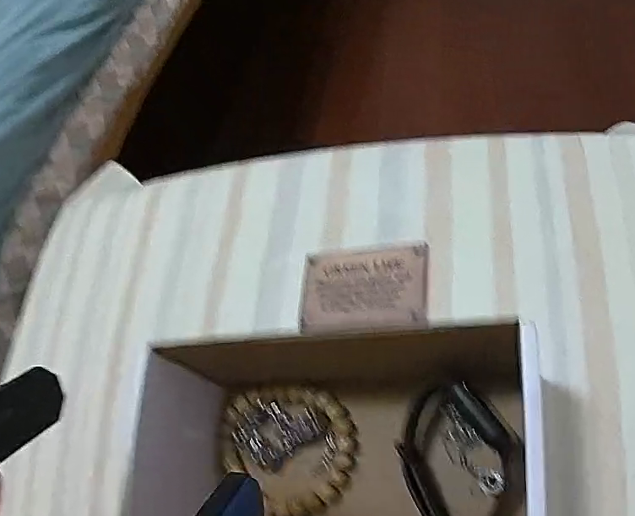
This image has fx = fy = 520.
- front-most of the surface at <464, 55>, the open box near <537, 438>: open box near <537, 438>
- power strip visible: nope
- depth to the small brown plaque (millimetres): 295
